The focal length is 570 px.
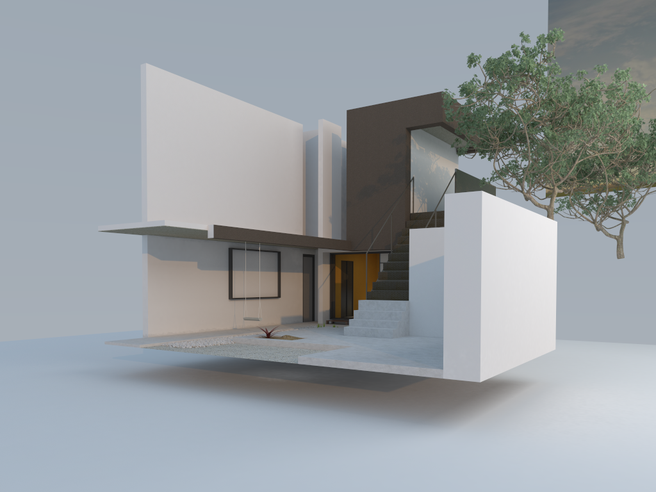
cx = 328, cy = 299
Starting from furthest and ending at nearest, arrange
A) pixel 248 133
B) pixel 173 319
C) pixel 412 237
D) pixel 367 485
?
pixel 248 133 > pixel 173 319 > pixel 412 237 > pixel 367 485

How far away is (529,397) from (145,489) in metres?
6.45

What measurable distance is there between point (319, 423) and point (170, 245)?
22.0ft

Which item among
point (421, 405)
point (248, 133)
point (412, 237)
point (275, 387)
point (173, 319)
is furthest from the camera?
point (248, 133)

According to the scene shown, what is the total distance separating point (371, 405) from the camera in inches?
338

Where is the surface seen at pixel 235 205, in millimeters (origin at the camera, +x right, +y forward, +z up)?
(-2334, 14260, 2357)

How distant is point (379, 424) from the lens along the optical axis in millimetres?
7470

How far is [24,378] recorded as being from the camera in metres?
10.9

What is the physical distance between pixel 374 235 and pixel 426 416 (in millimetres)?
7604

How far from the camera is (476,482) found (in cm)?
530

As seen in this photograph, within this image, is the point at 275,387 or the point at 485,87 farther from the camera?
the point at 485,87

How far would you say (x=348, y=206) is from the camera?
598 inches

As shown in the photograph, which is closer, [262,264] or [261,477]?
[261,477]

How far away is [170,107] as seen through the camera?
12.5 meters

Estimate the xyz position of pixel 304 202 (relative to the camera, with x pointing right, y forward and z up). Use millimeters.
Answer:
(-719, 17401, 2995)

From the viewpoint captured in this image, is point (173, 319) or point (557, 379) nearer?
point (557, 379)

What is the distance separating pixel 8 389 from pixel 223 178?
6.78m

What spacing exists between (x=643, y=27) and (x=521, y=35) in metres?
15.4

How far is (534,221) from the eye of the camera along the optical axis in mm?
9054

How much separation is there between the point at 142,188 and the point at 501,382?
836 cm

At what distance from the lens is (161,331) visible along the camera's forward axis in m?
12.4

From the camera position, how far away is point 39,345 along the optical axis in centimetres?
1668

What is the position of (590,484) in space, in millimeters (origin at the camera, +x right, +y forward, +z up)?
(2436, 5252, -1719)
